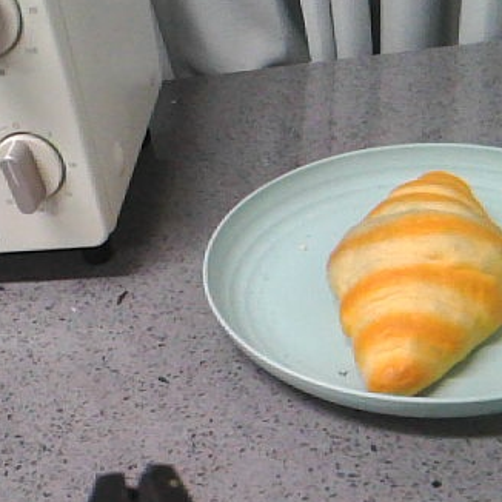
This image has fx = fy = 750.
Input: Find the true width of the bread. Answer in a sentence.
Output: In reality, the bread is 0.078 m wide.
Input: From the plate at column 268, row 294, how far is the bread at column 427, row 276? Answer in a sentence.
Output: Taking depth into account, the plate at column 268, row 294 and the bread at column 427, row 276 are 0.090 m apart.
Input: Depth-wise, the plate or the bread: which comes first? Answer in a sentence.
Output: Of the plate and the bread, the lower depth value goes to the bread.
